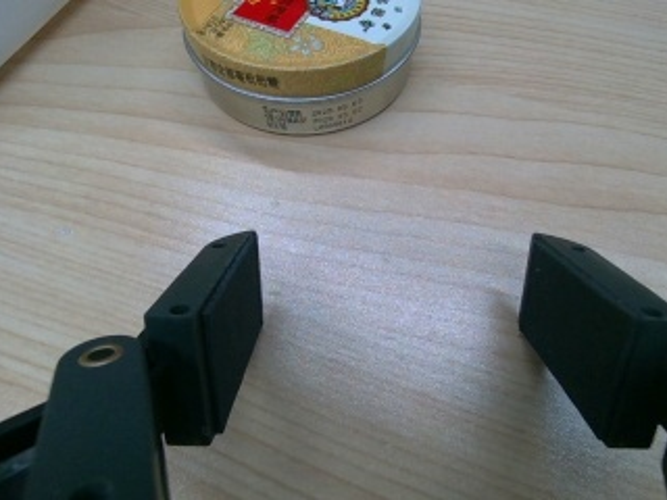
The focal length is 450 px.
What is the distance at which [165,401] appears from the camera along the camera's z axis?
0.07 meters

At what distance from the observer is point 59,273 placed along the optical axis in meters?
0.12

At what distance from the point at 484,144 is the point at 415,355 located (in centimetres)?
6.8

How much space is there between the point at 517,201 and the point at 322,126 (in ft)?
0.20

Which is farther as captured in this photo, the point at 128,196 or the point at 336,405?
the point at 128,196

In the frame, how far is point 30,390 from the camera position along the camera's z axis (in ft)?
0.34

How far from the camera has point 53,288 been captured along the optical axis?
115 millimetres

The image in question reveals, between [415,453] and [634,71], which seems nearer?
[415,453]

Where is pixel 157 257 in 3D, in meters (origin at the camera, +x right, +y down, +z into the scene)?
(-0.045, 0.002, 0.118)

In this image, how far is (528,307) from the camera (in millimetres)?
89

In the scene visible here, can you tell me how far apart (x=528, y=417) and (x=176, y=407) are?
72 millimetres

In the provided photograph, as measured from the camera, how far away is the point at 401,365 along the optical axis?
0.333 feet

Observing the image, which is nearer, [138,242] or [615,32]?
[138,242]

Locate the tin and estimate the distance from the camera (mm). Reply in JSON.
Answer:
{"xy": [299, 55], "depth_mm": 118}

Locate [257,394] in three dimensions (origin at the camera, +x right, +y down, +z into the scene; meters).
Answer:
(-0.016, 0.032, 0.100)

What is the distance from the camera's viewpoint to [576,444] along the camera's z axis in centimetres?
9.2

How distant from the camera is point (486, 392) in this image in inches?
3.85

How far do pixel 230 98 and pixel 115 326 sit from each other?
0.07 meters
